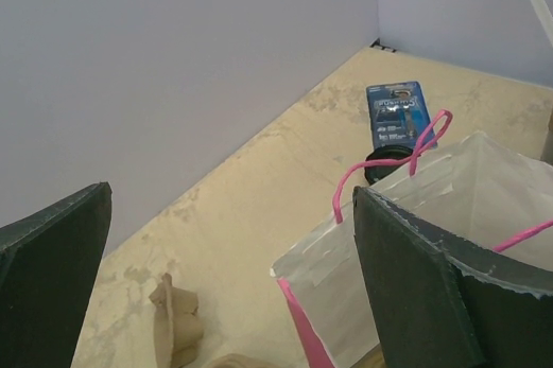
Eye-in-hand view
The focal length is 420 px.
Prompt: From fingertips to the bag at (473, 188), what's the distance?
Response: 302 mm

